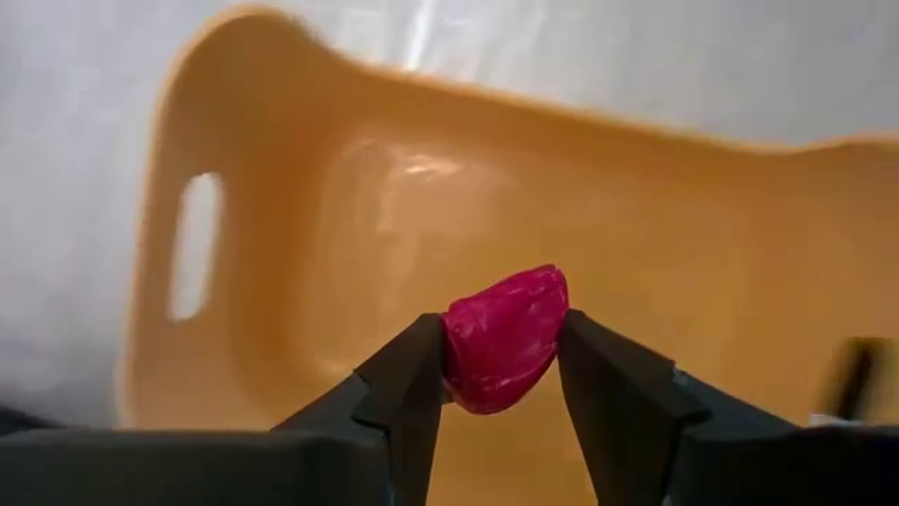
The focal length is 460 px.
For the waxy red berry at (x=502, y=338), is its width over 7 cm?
No
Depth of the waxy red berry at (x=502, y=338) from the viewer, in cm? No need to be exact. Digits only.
10
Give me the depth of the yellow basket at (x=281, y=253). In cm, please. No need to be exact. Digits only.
19
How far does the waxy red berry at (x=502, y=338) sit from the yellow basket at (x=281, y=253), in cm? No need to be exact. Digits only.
12
